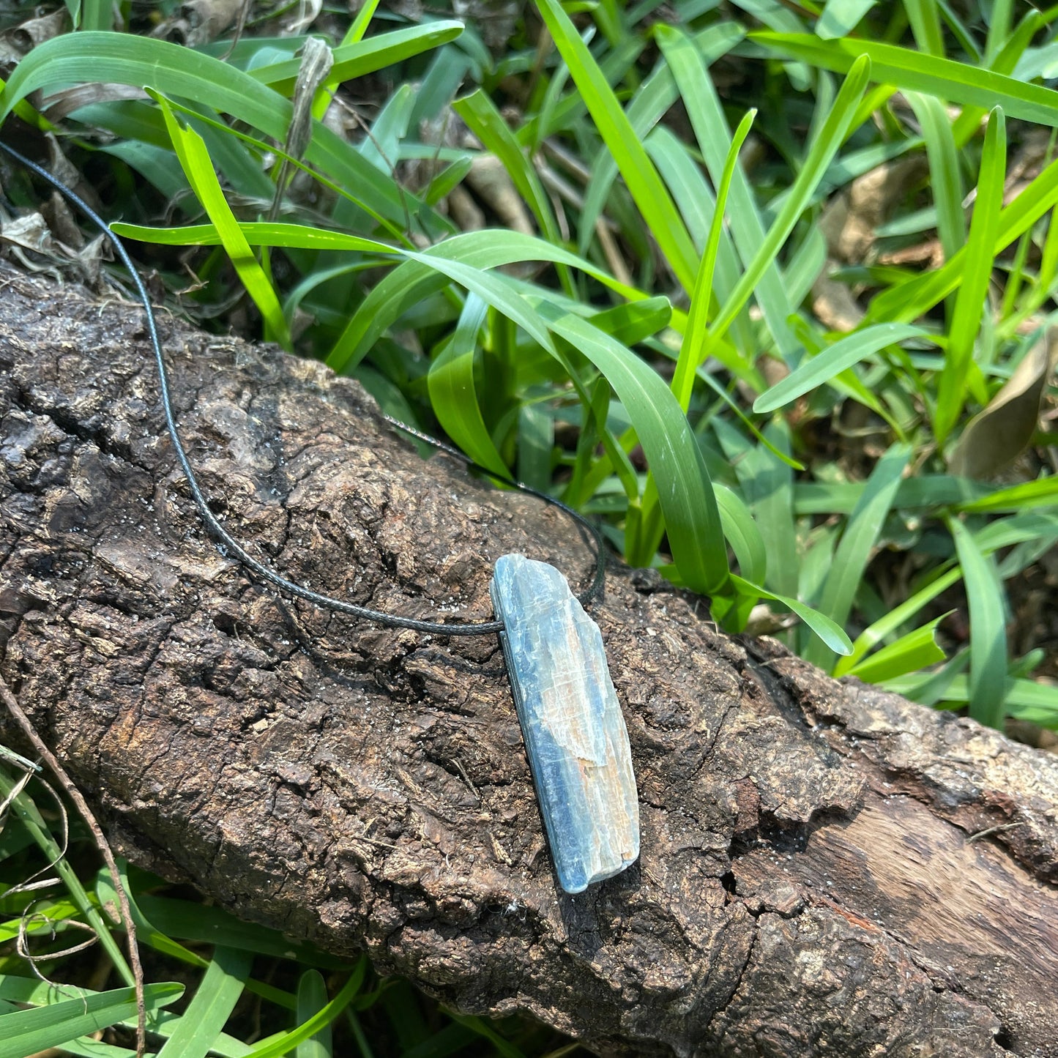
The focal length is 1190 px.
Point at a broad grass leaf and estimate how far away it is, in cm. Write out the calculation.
Pixel: (859, 545)
Edges: (813, 663), (899, 444)
Size in pixels = √((899 - 813)² + (663 - 444)²) = 235 px
Physical size ≈ 4.4 cm
Depth = focal length × physical size / size in pixels = 1190 × 4.4 / 235 = 22.3 cm
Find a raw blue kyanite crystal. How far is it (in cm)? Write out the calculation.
Pixel: (567, 723)
Edges: (526, 558), (605, 875)
Size in pixels = √((605 - 526)² + (875 - 558)²) = 327 px
Physical size ≈ 4.7 cm
Depth = focal length × physical size / size in pixels = 1190 × 4.7 / 327 = 17.1 cm
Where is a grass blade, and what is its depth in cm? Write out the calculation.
Pixel: (971, 282)
Edges: (943, 444), (1000, 110)
Size in pixels = √((1000 - 943)² + (444 - 110)²) = 339 px
Physical size ≈ 6.1 cm
Depth = focal length × physical size / size in pixels = 1190 × 6.1 / 339 = 21.4 cm
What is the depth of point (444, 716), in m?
0.17
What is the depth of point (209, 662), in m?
0.17
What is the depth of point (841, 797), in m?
0.18
